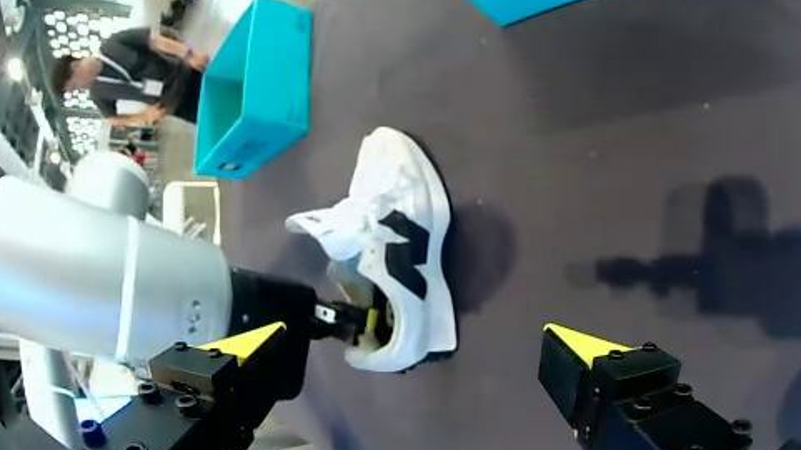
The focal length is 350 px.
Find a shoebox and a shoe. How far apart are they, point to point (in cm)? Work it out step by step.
Shoebox: at (257, 77), depth ≈ 55.4 cm
Shoe: at (387, 230), depth ≈ 36.7 cm
Offset across the image ≈ 35.9 cm
Depth offset = 55.4 − 36.7 = 18.7 cm
Straight-line distance = √(offset across the image² + depth offset²) = √(35.9² + 18.7²) = 40.5 cm
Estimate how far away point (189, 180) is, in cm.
445.6
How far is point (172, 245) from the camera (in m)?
0.184
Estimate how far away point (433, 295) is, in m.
0.385
